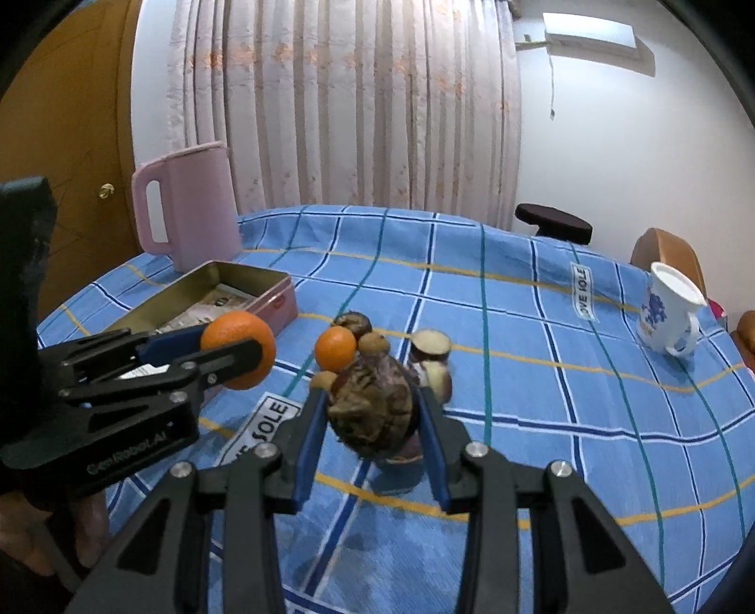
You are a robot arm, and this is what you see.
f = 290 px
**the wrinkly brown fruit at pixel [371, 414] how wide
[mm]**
31 millimetres.

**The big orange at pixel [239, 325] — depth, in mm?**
153 millimetres.

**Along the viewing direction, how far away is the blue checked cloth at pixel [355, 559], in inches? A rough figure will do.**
4 inches.

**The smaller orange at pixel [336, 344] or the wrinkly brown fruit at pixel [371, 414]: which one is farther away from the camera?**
The smaller orange.

